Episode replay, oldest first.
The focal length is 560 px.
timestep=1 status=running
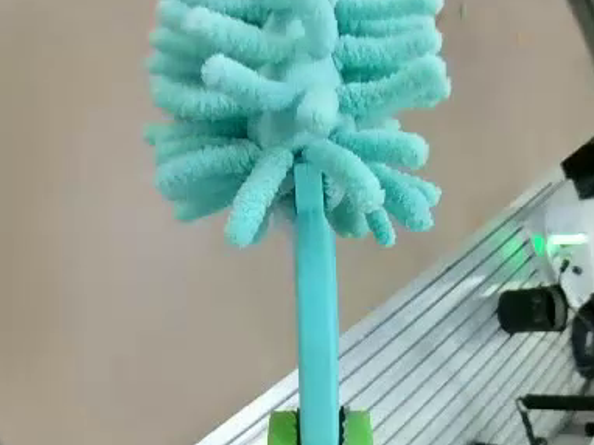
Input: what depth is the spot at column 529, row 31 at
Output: 90.7 cm
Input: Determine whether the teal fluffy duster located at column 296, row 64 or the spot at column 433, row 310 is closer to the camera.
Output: the teal fluffy duster located at column 296, row 64
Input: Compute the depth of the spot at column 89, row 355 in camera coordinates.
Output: 42.9 cm
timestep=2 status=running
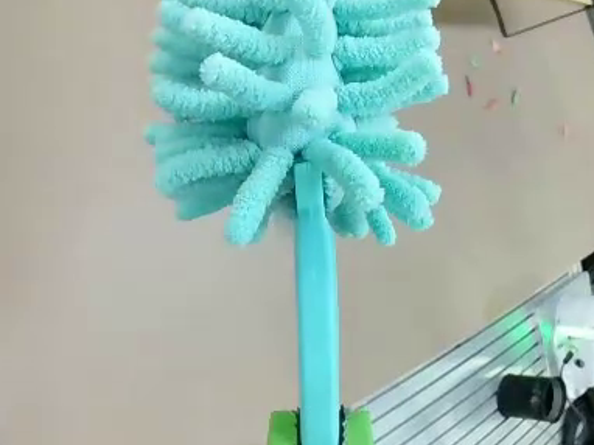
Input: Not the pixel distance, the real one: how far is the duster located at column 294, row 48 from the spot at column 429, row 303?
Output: 55.9 cm
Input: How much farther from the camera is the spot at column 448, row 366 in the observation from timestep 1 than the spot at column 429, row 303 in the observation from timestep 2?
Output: 20.8 cm
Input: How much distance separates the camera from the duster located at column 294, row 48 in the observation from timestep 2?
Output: 12.7 cm
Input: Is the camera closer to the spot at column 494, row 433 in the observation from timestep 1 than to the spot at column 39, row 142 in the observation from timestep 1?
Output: no
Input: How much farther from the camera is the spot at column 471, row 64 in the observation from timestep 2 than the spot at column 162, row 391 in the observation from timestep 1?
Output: 30.1 cm
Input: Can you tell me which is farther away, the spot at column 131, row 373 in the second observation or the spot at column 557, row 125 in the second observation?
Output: the spot at column 557, row 125 in the second observation
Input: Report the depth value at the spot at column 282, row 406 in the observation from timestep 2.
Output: 51.6 cm
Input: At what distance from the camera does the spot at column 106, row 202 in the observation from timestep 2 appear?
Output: 44.8 cm
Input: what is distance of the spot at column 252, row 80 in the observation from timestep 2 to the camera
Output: 12.3 cm
